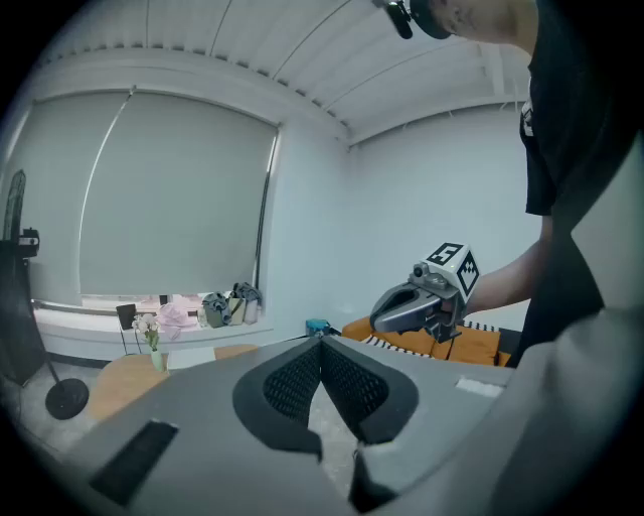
Query: The spot at (295, 286) — depth? Reply in plain English.
Result: The spot at (295, 286) appears at a camera distance of 160 centimetres.
Query: The spot at (319, 274) — depth? Reply in plain English.
Result: The spot at (319, 274) appears at a camera distance of 179 centimetres.
Query: The spot at (457, 295) — depth? Reply in plain English.
Result: The spot at (457, 295) appears at a camera distance of 17 centimetres.
Query: The spot at (237, 253) — depth? Reply in plain English.
Result: The spot at (237, 253) appears at a camera distance of 144 centimetres.
Query: The spot at (351, 156) — depth? Reply in plain English.
Result: The spot at (351, 156) appears at a camera distance of 197 centimetres.
Query: The spot at (220, 185) — depth? Reply in plain English.
Result: The spot at (220, 185) appears at a camera distance of 124 centimetres.
